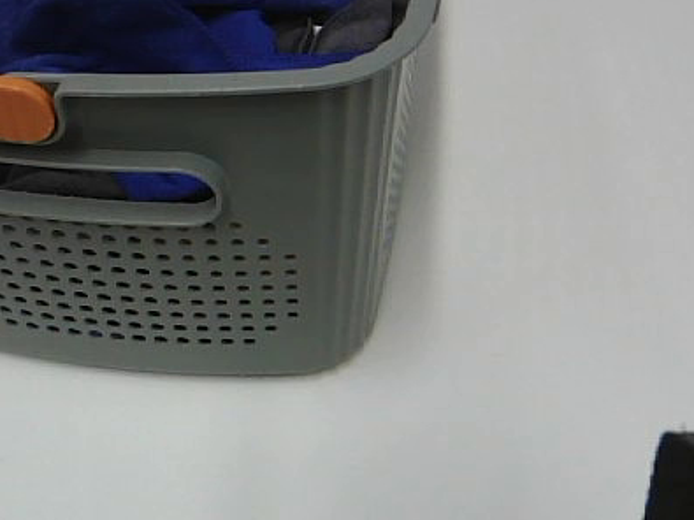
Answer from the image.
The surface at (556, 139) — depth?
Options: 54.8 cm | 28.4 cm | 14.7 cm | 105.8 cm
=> 54.8 cm
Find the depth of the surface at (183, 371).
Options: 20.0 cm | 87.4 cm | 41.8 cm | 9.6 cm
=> 41.8 cm
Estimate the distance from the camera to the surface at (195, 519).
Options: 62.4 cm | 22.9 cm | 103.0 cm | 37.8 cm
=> 37.8 cm
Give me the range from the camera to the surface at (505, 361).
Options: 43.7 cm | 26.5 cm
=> 43.7 cm
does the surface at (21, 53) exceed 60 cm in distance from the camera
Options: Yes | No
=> No
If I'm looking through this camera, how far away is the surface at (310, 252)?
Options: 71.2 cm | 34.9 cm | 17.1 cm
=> 34.9 cm
